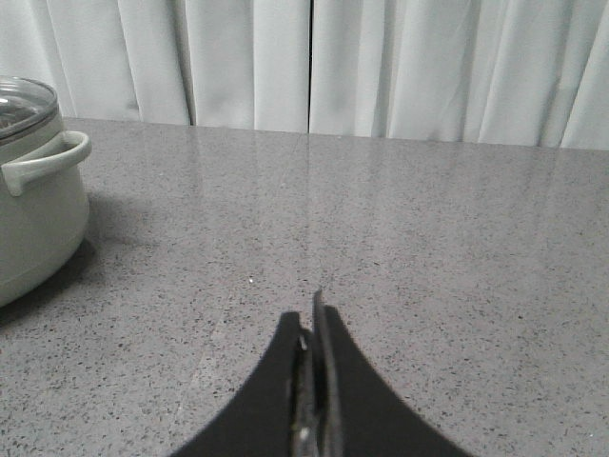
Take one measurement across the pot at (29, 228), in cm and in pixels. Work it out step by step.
Physical size ≈ 17.3 cm
Opposite edges: (46, 85), (46, 279)
Size in pixels = 279 - 85 = 194 px
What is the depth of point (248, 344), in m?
0.347
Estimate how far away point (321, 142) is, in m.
0.729
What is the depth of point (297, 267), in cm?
43.4
